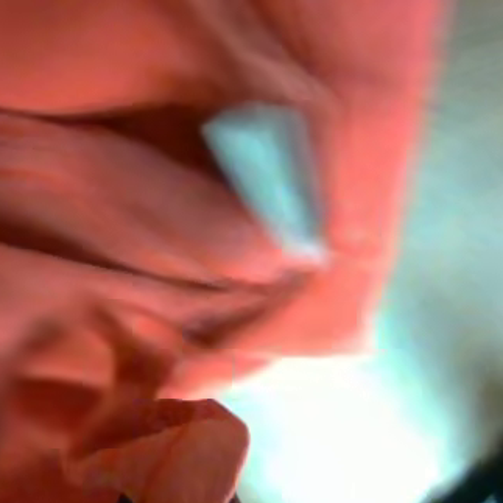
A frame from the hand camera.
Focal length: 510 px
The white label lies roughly 103 mm from the fingertips.
